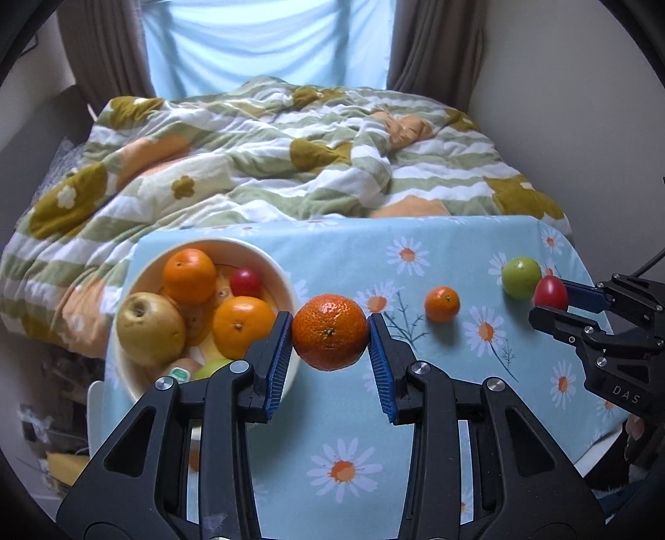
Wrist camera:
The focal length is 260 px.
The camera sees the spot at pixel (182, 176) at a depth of 0.57 m.
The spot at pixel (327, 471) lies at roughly 0.16 m from the camera.
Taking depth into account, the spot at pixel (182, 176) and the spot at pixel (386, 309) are 0.61 m apart.
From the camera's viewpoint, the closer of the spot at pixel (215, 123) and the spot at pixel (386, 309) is the spot at pixel (386, 309).
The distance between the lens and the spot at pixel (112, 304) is 0.41 m.
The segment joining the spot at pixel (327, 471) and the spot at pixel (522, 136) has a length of 1.21 m.
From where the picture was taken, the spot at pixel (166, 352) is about 0.18 m away.
